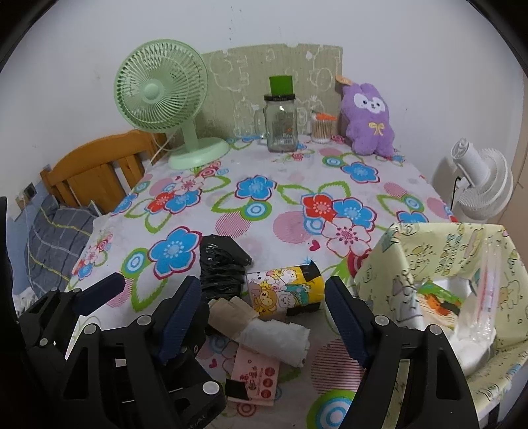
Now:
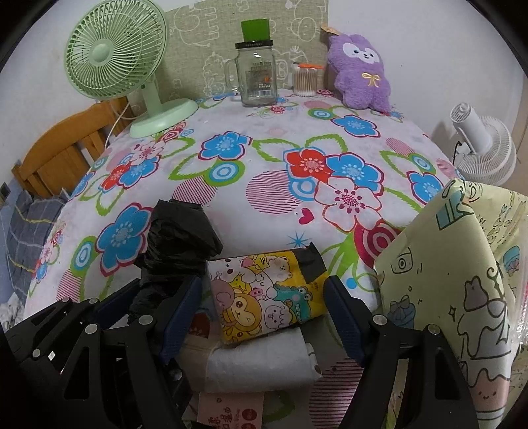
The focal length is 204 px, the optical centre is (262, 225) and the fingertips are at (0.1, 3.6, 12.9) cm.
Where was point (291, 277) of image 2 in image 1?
[297, 279]
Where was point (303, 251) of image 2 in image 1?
[307, 266]
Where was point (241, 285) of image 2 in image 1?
[266, 285]
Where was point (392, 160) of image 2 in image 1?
[386, 202]
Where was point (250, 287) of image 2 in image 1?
[271, 286]
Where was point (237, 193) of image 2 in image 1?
[266, 227]
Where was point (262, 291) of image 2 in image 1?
[278, 287]
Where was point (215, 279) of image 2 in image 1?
[250, 282]
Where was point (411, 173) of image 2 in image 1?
[400, 212]
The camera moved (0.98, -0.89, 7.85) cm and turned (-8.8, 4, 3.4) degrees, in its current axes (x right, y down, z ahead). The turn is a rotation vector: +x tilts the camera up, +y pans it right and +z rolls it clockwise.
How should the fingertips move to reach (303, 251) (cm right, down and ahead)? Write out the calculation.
In image 1: (307, 266)
Lens distortion: too large to triangulate
Estimated depth ~ 13.3 cm
Right of the camera = (x - centre x) * depth / focal length = (303 - 262) * 13.3 / 204 = 2.7 cm
Down from the camera = (y - centre y) * depth / focal length = (251 - 225) * 13.3 / 204 = 1.7 cm
Offset = (right, down, depth) - fingertips = (2.7, 1.7, 13.3) - (0.1, 3.6, 12.9) = (2.6, -1.9, 0.4) cm
Would closing now pinch that exact spot? no
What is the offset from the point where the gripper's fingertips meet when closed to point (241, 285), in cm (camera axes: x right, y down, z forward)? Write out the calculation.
In image 1: (266, 285)
Lens distortion: small
Without the rotation = (266, 285) rotated by (8.8, -4, -3.4) degrees = (254, 252)
Disparity in y = 252 - 285 = -33 px
Pixels from centre = 252 - 225 = 27 px
Depth = (focal length * move down - pixels from centre * move ahead) / disparity = (204 * (-0.89) - 27 * 7.85) / (-33) = (-181.56 - 211.95) / (-33) = -393.51 / (-33) = 11.9 cm
Right of the camera = (x - centre x) * depth / focal length = (241 - 262) * 11.9 / 204 = -1.2 cm
Down from the camera = (y - centre y) * depth / focal length = (285 - 225) * 11.9 / 204 = 3.5 cm
Offset = (right, down, depth) - fingertips = (-1.2, 3.5, 11.9) - (0.1, 3.6, 12.9) = (-1.3, -0.1, -1.0) cm
Would closing now pinch that exact spot? yes
